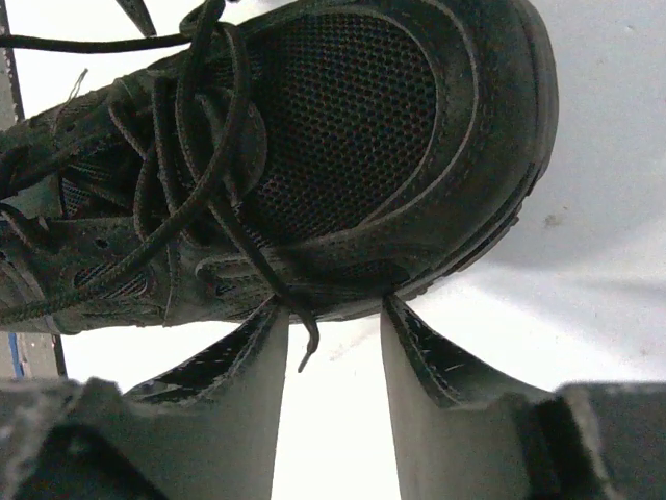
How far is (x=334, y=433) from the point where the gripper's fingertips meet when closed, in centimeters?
8.1

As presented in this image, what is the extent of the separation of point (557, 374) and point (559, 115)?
0.083m

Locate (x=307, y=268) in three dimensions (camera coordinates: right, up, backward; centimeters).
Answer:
(-0.7, -0.5, -12.4)

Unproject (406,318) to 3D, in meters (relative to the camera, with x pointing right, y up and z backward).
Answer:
(0.019, -0.018, -0.116)

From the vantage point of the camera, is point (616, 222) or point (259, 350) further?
point (616, 222)

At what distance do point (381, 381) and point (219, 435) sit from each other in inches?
4.98

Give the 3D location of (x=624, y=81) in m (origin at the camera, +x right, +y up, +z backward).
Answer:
(0.083, 0.048, -0.126)

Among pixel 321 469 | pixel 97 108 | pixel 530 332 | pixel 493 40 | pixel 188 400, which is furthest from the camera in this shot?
pixel 321 469

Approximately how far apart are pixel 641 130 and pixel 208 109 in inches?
4.69

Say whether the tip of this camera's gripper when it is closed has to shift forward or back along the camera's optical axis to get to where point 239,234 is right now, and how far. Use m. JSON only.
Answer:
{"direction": "back", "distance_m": 0.033}

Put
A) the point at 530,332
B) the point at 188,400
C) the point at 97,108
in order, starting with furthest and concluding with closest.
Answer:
the point at 530,332 > the point at 97,108 > the point at 188,400

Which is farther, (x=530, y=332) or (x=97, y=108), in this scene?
(x=530, y=332)

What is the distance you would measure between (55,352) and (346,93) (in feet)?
1.059

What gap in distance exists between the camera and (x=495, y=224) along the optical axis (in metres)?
0.111

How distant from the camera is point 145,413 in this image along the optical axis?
0.041 m

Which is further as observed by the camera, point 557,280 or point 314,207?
point 557,280

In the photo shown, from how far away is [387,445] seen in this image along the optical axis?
18.5 cm

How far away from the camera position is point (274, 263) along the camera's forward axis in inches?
4.85

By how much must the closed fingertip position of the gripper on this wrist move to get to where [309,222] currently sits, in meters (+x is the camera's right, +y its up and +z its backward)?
(-0.006, 0.025, 0.035)

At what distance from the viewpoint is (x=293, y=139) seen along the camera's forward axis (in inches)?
4.26

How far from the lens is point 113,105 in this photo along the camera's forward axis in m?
0.120

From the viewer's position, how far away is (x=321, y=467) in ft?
0.676

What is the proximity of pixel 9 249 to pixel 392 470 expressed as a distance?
0.525 feet

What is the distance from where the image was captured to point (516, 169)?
0.102 m

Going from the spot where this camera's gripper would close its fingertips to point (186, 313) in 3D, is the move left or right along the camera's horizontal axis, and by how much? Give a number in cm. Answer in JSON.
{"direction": "left", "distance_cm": 4.9}

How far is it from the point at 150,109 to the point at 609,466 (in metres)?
0.123

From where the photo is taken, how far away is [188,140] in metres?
0.112
